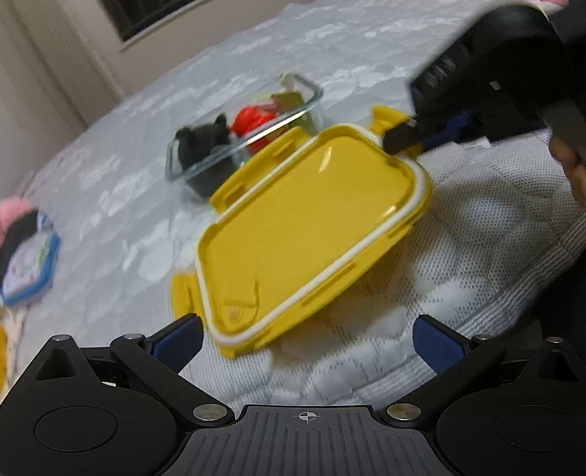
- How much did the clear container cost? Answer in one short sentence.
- I can't tell the price of the container from the photo.
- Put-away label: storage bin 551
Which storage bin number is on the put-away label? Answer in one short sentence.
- The label says storage bin 551.
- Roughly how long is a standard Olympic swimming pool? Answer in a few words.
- About 50 metres
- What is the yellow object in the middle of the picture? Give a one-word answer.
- Lid
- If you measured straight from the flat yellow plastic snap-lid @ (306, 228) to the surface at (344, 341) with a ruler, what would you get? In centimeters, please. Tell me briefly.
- Around 8.0 centimetres, point to point.
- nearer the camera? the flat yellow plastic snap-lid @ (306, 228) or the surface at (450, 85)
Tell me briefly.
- The surface at (450, 85) is nearer the lens.
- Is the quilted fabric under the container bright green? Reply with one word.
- No
